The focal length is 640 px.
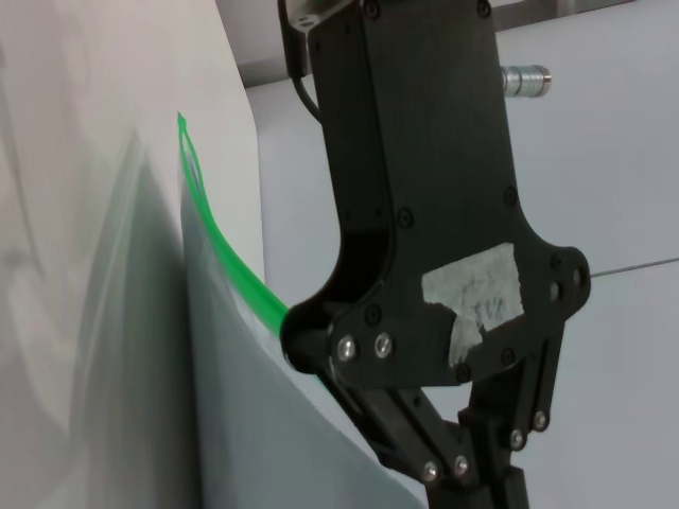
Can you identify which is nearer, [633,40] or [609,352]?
[609,352]

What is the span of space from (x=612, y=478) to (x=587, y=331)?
0.391ft

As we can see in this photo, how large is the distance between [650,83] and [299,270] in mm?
417

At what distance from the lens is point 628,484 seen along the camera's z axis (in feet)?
1.487

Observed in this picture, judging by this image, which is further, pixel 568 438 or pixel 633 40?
pixel 633 40

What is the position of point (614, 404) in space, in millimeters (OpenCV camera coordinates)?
(202, 112, 489)

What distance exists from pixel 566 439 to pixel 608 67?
42.5 centimetres

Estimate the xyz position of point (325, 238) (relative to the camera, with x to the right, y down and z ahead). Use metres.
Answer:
(-0.022, -0.018, 0.651)

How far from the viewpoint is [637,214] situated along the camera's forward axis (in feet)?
1.925

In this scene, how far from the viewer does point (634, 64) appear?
70.0 cm

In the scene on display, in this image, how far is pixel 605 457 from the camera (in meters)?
0.467

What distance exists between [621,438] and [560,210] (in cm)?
22.0

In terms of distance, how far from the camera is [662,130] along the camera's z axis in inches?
25.23

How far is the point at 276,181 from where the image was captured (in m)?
0.704

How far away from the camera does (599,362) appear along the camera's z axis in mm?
511

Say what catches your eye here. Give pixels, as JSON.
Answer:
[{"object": "zipper", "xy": [228, 260]}, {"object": "bag", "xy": [244, 424]}]

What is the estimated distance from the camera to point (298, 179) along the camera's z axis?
0.700 meters
